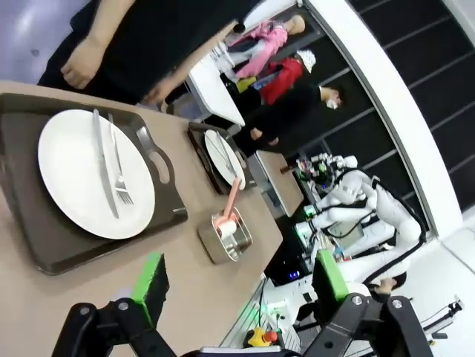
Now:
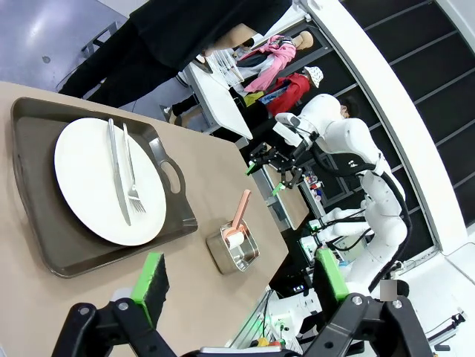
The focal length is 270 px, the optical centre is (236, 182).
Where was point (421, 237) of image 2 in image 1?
hidden
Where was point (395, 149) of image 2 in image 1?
[390, 134]
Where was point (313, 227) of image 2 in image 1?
[308, 213]
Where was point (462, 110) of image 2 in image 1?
[456, 95]
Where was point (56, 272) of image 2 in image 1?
[44, 270]
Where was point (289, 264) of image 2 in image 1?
[284, 250]
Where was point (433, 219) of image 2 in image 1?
[429, 204]
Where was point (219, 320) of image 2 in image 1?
[212, 312]
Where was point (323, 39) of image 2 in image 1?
[316, 23]
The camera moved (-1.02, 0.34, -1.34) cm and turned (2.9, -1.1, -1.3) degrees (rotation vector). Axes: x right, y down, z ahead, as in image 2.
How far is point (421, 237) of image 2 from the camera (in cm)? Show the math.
In image 1: hidden, so can't triangulate
Estimated depth ≈ 352.1 cm
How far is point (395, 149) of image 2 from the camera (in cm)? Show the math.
In image 1: (390, 134)
Lens distortion: too large to triangulate
Estimated depth ≈ 348.6 cm
